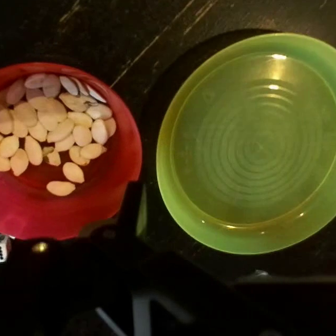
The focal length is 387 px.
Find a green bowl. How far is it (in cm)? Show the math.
Location: (259, 146)
Edge pixels: (205, 245), (322, 41)
Apparent span = sqrt((322 - 205)^2 + (245 - 41)^2) = 235 px
Real span ≈ 18.9 cm
Distance from the camera = focal length * real span / apparent span = 387 * 18.9 / 235 = 31.1 cm
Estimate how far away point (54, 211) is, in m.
0.294
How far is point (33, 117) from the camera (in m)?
0.272
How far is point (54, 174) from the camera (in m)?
0.292
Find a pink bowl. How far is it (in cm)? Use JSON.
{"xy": [17, 214], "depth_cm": 28.3}
